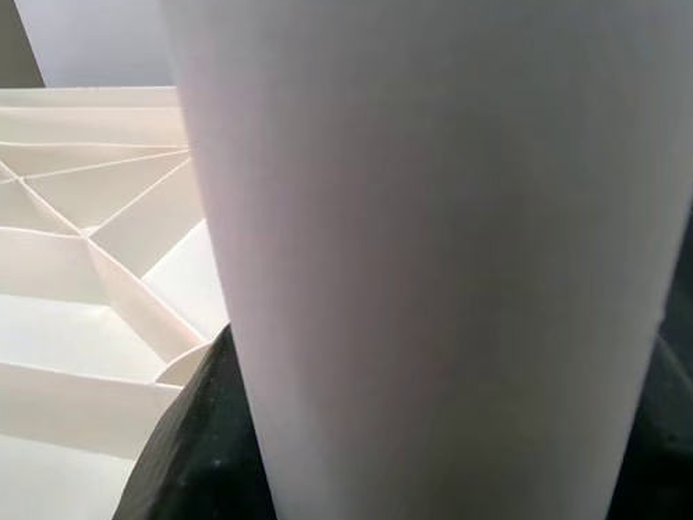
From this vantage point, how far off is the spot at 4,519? 16.8 cm
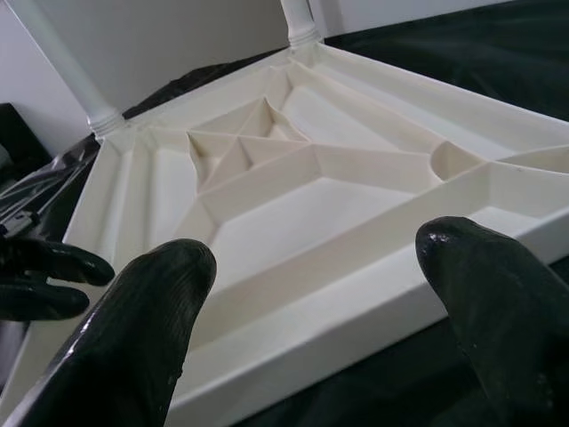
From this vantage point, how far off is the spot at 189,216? 27.2 cm
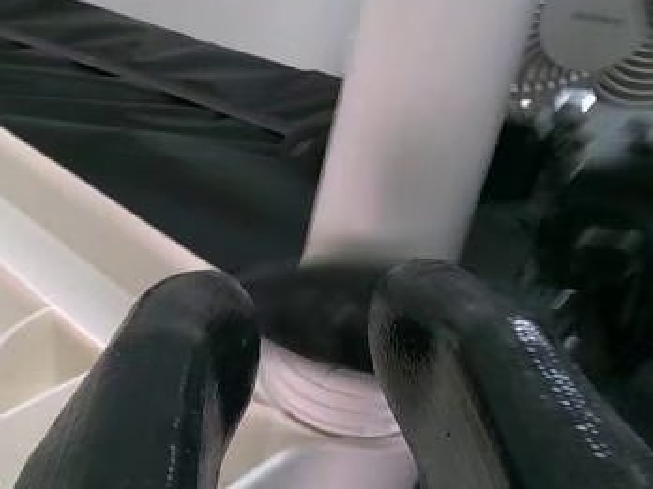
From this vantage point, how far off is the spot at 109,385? 6.7 cm
